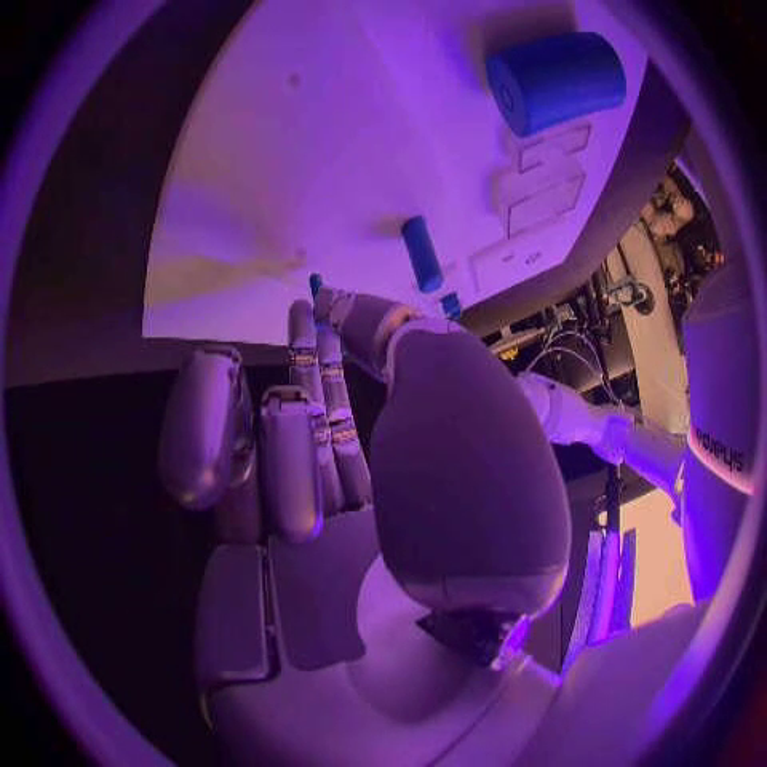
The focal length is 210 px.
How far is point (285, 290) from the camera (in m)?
0.162
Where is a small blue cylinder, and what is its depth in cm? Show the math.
Pixel: (422, 254)
Edges: (410, 220), (433, 289)
Apparent size = √((433 - 410)² + (289 - 220)²) = 73 px
Real size ≈ 4.4 cm
Depth = focal length · real size / apparent size = 210 · 4.4 / 73 = 12.7 cm
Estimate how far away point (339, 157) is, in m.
0.081
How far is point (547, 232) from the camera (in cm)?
17.1
